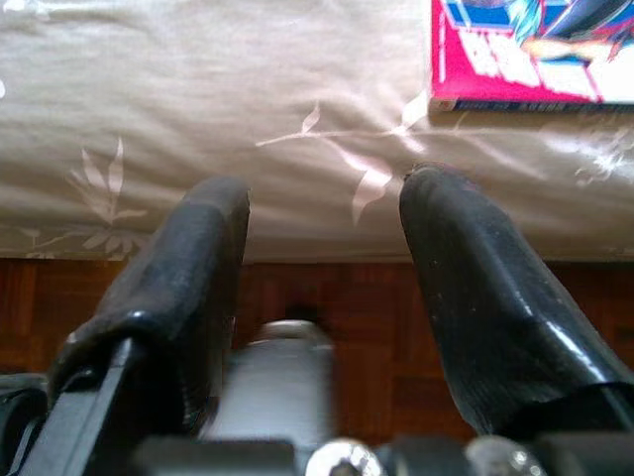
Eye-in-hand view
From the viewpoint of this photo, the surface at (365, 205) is 32.0 cm away.
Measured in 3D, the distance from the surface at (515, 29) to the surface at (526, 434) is 32.9 cm.
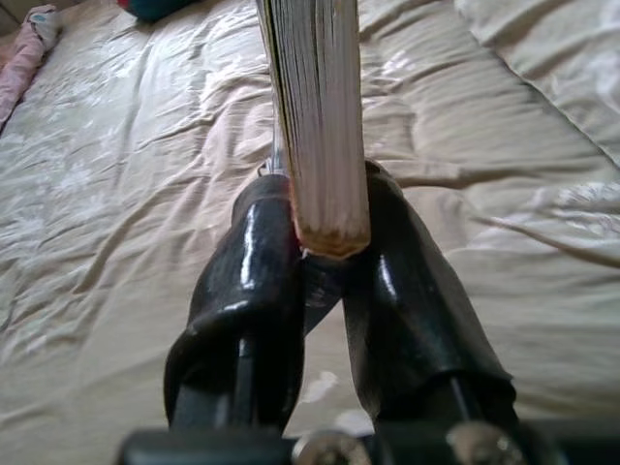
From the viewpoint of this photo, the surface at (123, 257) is 47.8 cm away.
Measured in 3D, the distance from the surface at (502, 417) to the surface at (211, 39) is 85.0 cm.
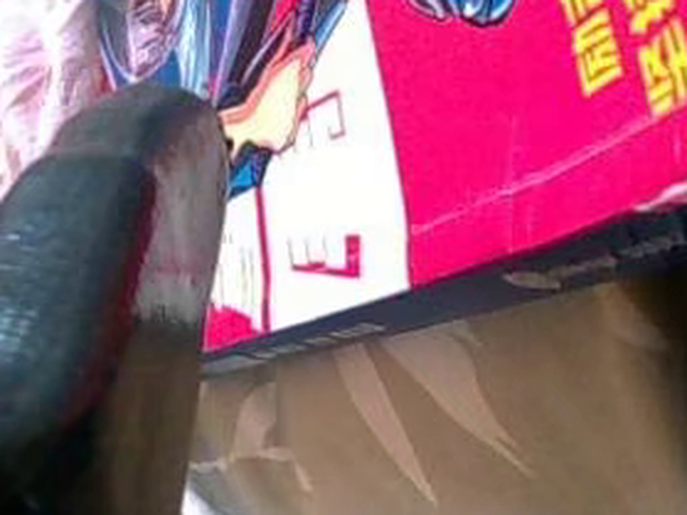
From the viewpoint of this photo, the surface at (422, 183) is 9.2 cm away.
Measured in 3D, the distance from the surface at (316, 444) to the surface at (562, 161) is 10.2 cm.
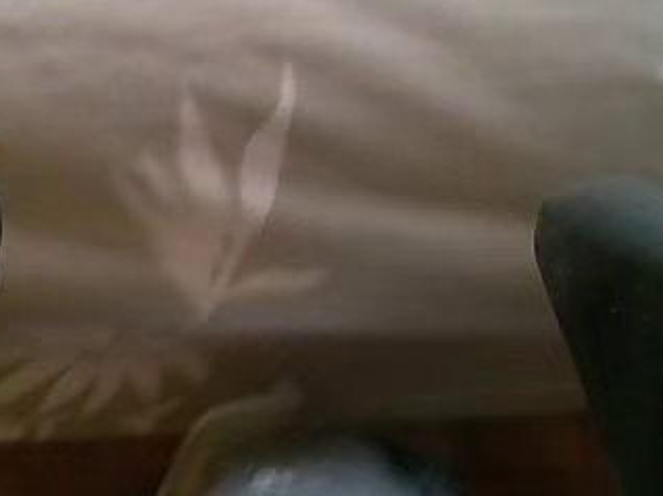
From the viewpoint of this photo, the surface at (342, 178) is 20.5 cm away.
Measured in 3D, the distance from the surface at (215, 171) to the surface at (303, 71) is 3.2 cm.
